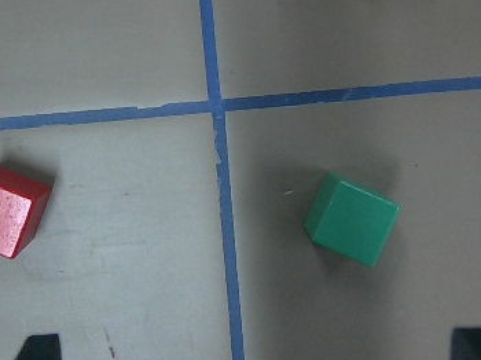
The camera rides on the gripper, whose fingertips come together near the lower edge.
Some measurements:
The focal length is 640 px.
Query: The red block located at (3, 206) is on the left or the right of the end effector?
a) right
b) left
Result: b) left
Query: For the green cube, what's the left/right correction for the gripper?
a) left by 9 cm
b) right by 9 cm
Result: b) right by 9 cm
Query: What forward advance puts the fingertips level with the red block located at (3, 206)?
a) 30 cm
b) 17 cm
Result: a) 30 cm
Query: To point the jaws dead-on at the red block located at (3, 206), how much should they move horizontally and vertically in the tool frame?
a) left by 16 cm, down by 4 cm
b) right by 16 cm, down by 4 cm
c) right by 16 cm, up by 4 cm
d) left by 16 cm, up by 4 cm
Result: a) left by 16 cm, down by 4 cm
